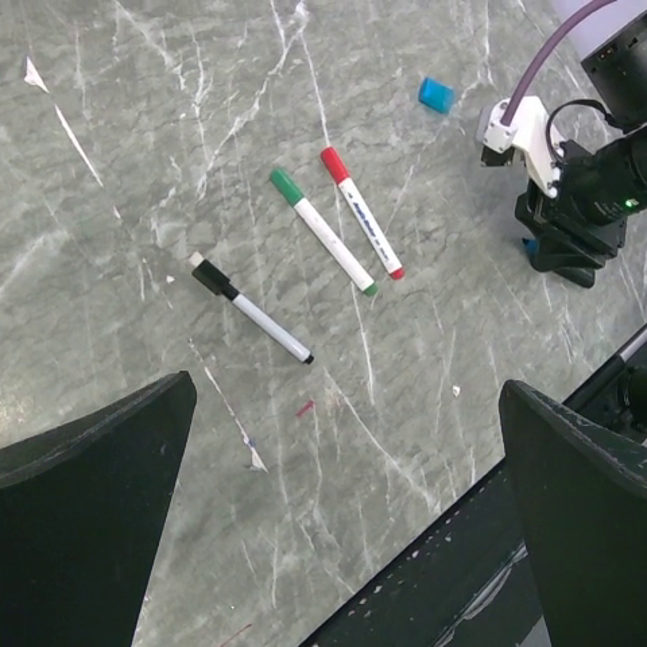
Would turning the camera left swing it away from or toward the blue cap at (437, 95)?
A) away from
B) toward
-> A) away from
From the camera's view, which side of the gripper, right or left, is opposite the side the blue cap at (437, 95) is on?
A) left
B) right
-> A) left
